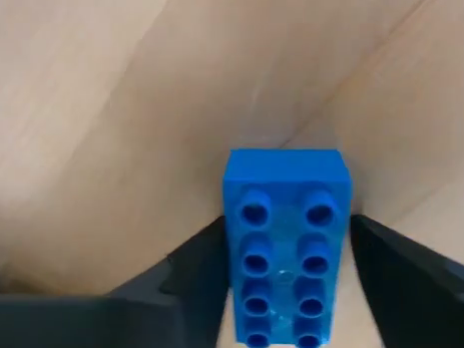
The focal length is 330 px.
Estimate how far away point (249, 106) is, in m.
0.089
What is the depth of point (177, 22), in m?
0.079
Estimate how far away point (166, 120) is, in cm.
9.1
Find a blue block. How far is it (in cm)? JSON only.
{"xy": [287, 186], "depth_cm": 7.7}
